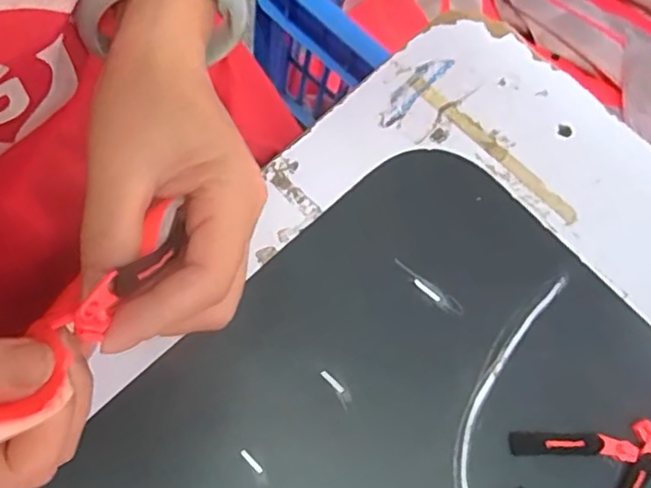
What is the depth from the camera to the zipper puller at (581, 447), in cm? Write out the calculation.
Opposite edges: (509, 441), (639, 450)
Physical size across the view ≈ 7.2 cm
Size in the image = √((639 − 509)² + (450 − 441)²) = 130 px
Focal length ≈ 610 px
Depth = focal length × physical size / size in the image = 610 × 7.2 / 130 = 33.8 cm
